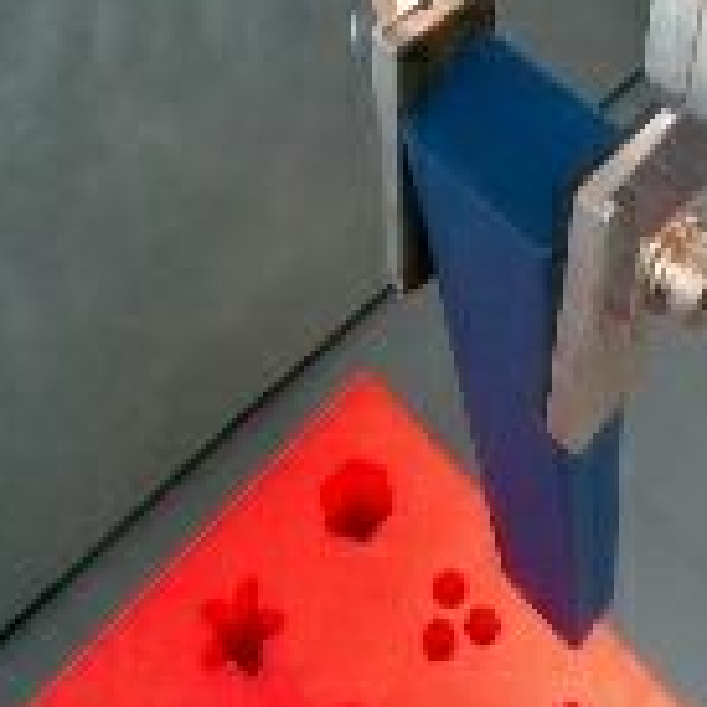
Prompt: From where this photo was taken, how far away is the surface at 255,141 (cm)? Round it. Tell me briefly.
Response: The surface at 255,141 appears at a camera distance of 47 centimeters.

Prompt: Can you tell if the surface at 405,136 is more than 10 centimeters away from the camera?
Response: yes

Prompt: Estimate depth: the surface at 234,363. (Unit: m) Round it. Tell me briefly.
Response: Measured from the camera, the surface at 234,363 is 0.46 meters away.

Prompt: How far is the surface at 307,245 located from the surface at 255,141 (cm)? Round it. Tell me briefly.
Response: The distance from the surface at 307,245 to the surface at 255,141 is 5 centimeters.

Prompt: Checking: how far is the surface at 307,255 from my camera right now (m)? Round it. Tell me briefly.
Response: The surface at 307,255 sits 0.48 meters from the camera.

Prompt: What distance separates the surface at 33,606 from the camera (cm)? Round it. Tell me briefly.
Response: From the viewpoint of this photo, the surface at 33,606 is 43 centimeters away.

